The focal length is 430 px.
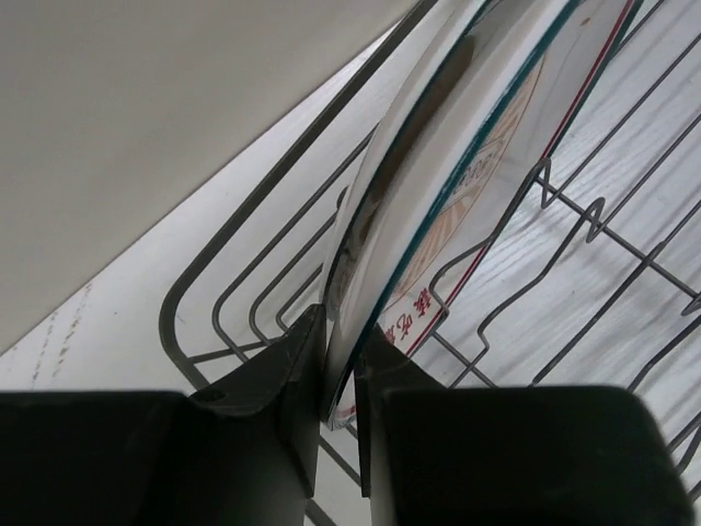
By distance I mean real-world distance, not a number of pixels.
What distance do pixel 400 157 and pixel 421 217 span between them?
0.053 feet

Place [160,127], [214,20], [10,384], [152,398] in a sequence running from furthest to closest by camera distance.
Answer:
[10,384] > [160,127] > [214,20] > [152,398]

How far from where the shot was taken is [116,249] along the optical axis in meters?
0.32

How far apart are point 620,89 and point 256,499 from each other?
12.34 inches

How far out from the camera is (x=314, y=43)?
270mm

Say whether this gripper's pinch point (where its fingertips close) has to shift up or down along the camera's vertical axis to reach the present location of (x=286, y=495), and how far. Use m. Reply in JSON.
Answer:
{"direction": "down", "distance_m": 0.023}

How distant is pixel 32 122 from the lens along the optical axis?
0.646 feet

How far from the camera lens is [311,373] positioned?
0.11 m

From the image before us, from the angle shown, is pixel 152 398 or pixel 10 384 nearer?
pixel 152 398

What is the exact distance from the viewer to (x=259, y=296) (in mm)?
297

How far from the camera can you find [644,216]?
257 millimetres

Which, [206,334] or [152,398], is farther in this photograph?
[206,334]

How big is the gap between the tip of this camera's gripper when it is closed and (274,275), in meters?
0.16

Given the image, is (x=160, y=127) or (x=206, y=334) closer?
(x=160, y=127)

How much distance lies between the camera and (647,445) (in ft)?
0.10

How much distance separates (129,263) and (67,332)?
0.237ft

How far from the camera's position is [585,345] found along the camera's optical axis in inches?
10.04

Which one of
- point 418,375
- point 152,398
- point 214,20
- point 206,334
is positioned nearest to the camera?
point 152,398

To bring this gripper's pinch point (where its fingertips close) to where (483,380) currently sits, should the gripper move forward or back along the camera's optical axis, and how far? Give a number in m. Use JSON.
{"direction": "forward", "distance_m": 0.112}

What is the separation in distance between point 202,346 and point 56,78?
0.18m

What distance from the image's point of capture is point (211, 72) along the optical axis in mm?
240

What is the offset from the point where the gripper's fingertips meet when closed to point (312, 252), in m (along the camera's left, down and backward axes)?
(0.022, -0.028, -0.145)

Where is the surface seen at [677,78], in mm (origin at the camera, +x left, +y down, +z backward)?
(-201, -119, -264)

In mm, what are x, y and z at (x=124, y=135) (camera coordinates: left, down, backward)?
(128, -75, -237)

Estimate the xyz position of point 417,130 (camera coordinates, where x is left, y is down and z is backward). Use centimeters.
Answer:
(-1.4, -3.1, -9.6)

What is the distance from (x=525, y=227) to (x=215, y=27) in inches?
8.28

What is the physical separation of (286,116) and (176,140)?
82mm
